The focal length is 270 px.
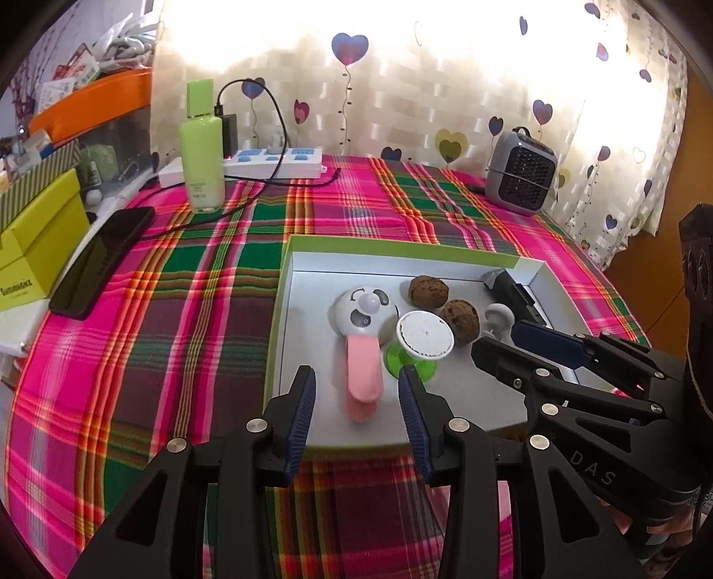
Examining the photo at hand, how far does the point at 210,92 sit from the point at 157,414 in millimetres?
284

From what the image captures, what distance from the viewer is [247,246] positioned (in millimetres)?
229

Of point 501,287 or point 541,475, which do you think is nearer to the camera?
point 541,475

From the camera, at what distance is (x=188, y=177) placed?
0.753 ft

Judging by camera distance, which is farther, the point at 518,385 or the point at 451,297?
the point at 451,297

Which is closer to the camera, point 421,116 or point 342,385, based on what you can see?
point 342,385

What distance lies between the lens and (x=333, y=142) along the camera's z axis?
0.446 metres

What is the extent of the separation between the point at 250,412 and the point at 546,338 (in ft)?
0.589

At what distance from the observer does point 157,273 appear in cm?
19.4

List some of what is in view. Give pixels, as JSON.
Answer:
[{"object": "tray", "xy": [285, 312]}]

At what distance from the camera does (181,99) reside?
12.64 inches

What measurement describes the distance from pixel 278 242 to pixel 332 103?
33.5cm

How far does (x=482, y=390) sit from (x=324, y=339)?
4.35 inches

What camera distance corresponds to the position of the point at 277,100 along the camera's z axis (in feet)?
1.265

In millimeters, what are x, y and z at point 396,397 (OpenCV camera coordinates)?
(24, 56, 153)

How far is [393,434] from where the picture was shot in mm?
137

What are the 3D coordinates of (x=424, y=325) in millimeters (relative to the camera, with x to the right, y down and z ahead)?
(39, 13, 152)

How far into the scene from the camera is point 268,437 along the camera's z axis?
73 mm
